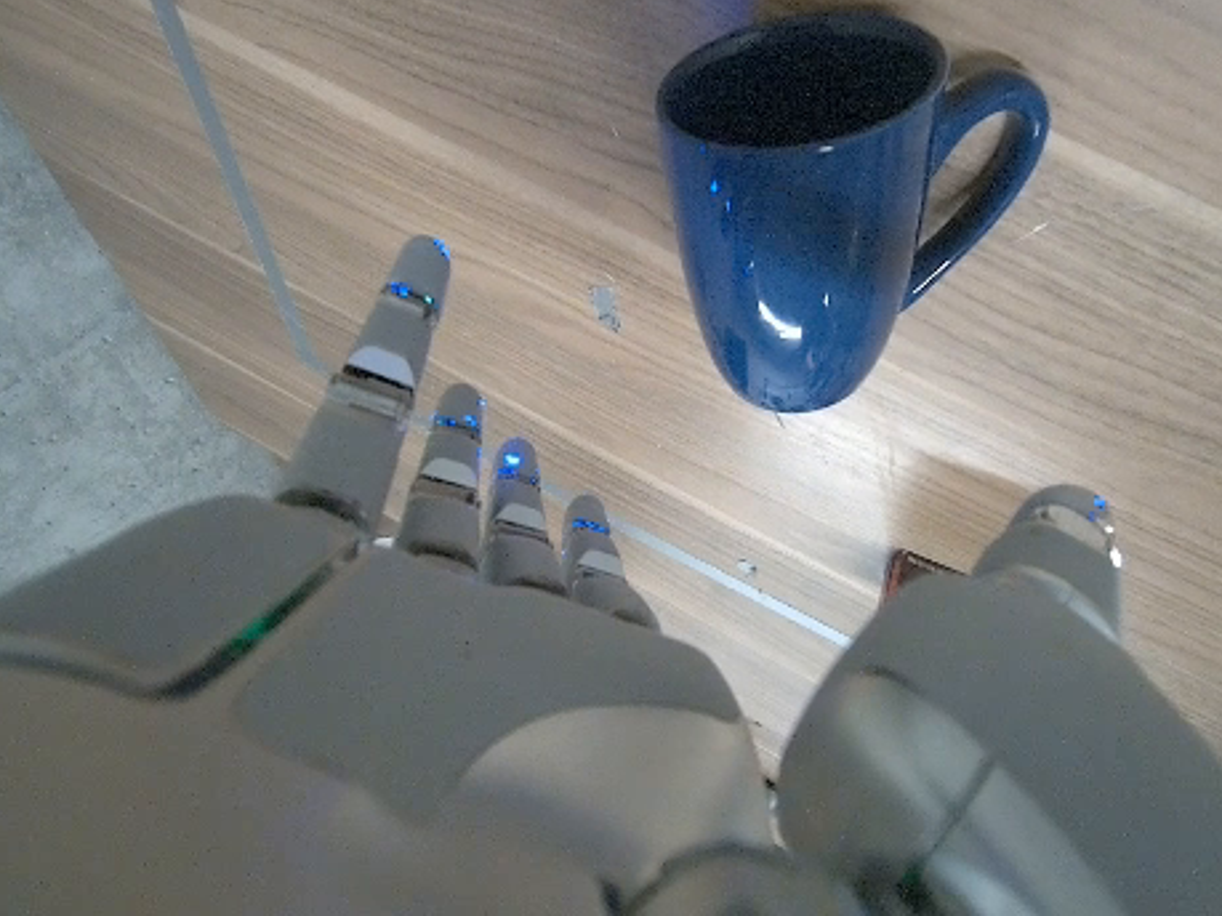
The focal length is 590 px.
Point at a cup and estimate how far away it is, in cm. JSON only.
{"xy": [826, 193], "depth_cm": 15.8}
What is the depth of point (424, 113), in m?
0.29
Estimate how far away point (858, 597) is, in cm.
42.7
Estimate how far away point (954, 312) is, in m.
0.25
